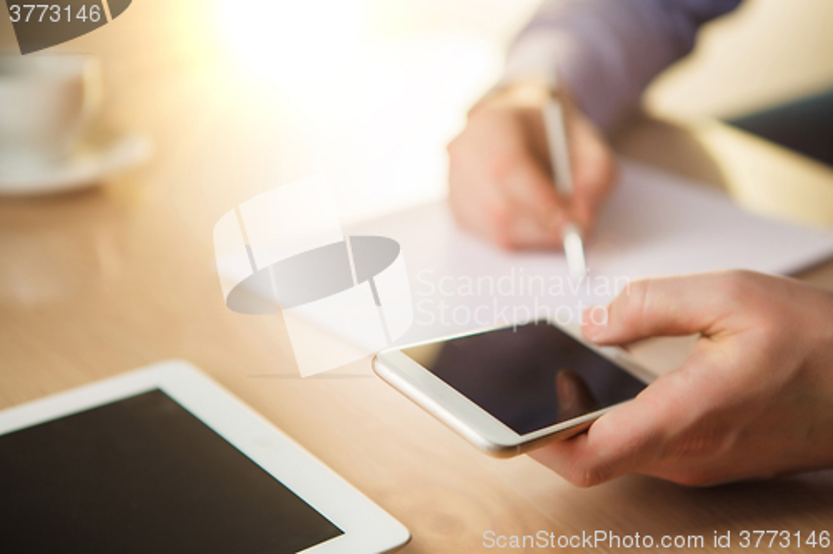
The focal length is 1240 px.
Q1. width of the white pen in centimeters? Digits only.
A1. 1.0

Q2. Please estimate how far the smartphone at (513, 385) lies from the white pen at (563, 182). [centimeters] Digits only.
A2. 26.8

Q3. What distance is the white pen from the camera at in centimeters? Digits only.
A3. 76.5

